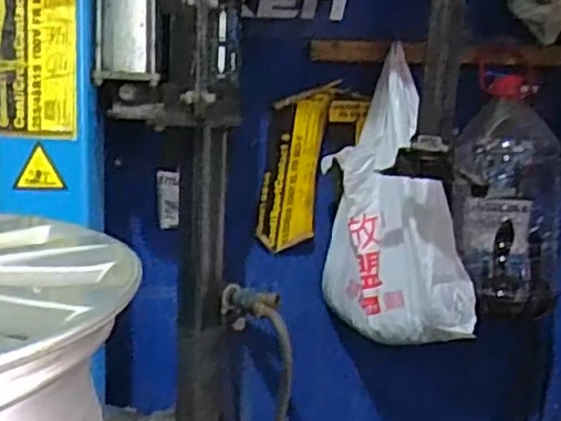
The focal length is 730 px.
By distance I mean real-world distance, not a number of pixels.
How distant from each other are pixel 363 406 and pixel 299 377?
0.387 feet

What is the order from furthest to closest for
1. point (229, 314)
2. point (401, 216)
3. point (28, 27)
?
point (229, 314), point (401, 216), point (28, 27)

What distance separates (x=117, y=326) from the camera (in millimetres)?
1225

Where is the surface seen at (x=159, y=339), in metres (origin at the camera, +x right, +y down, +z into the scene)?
(-0.196, 0.210, 1.196)

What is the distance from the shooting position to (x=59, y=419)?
17.03 inches

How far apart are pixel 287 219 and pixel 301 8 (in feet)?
1.054

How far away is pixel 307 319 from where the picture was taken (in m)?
1.190

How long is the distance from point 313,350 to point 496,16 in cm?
59.8

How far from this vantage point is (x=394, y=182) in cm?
103.7

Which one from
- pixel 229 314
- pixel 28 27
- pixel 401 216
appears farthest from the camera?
pixel 229 314

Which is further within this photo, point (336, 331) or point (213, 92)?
point (336, 331)

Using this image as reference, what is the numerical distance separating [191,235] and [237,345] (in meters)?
0.245

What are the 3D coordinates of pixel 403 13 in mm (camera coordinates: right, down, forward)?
(177, -284, 1052)

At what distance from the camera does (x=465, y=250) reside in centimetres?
107.9

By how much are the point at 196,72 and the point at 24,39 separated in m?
0.215

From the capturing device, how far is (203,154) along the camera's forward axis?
99.5 centimetres

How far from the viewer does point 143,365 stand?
3.964 ft

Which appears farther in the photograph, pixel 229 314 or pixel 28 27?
pixel 229 314

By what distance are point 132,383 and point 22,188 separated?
1.361 ft

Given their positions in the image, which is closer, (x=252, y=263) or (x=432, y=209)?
(x=432, y=209)

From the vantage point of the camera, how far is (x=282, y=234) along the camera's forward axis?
45.33 inches

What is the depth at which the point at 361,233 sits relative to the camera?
107.2 cm

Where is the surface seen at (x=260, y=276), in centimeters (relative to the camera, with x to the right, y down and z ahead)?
(-3.2, 10.6, 117.6)
